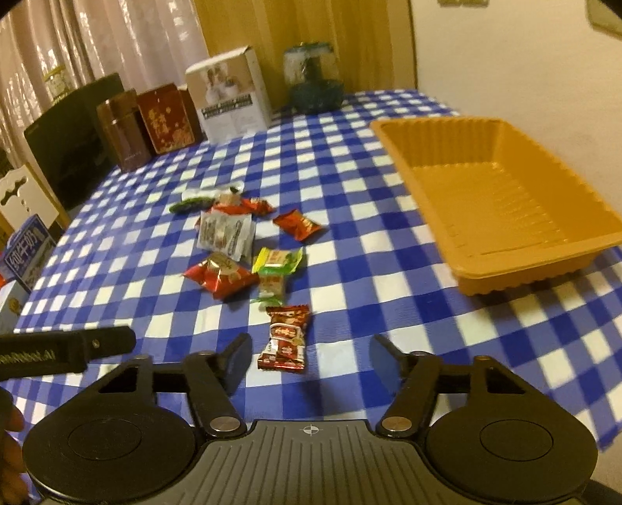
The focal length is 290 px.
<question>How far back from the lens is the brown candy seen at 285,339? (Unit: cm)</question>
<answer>The depth is 20.6 centimeters.</answer>
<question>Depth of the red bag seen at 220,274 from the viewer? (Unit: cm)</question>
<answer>Roughly 24.5 centimeters from the viewpoint.</answer>
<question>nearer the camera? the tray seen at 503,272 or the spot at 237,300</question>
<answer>The tray seen at 503,272 is closer.</answer>
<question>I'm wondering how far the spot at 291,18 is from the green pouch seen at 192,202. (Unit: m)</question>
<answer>0.511 meters or so.</answer>
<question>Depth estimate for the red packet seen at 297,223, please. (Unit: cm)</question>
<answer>That's 29.8 centimeters.</answer>
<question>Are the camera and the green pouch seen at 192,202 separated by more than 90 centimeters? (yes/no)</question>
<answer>no</answer>
